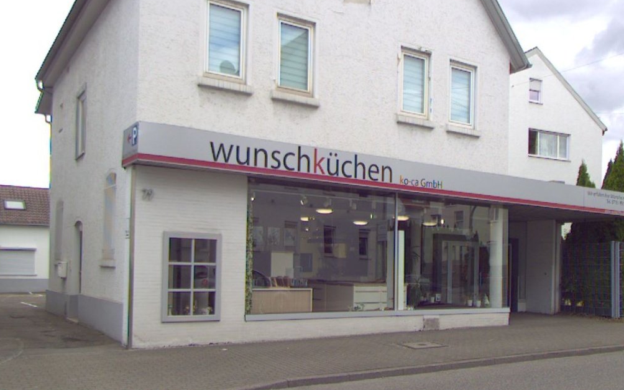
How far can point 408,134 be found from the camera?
536 inches

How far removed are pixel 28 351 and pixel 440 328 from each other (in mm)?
7947

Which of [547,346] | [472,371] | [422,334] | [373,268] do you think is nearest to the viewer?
[472,371]

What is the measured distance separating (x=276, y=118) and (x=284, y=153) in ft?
3.10

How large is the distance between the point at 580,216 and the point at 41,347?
15372mm

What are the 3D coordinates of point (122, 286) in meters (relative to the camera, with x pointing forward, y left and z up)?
(10.30, 3.21, -1.48)

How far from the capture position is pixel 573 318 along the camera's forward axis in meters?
15.3

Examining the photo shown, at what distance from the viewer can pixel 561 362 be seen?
9773 mm

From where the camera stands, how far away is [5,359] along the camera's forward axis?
8.50m

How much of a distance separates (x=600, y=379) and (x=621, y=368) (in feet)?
3.66

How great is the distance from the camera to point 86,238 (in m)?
13.2

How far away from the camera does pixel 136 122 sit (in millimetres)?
9886

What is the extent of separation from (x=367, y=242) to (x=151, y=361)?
11029 mm

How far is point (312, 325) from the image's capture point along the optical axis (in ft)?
39.0

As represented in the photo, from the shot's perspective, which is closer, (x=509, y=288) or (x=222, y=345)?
(x=222, y=345)

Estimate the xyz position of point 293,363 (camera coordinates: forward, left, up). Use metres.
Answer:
(8.91, 0.28, -2.40)

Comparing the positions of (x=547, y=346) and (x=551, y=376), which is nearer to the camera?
(x=551, y=376)

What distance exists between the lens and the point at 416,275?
17.5m

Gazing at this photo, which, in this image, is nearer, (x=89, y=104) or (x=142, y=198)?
(x=142, y=198)

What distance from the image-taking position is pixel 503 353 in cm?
1033

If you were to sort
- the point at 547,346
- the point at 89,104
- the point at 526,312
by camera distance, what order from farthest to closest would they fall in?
the point at 526,312
the point at 89,104
the point at 547,346

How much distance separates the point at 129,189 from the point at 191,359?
9.79 ft

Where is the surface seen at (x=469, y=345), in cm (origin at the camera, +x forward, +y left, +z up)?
(1077, -284, -260)
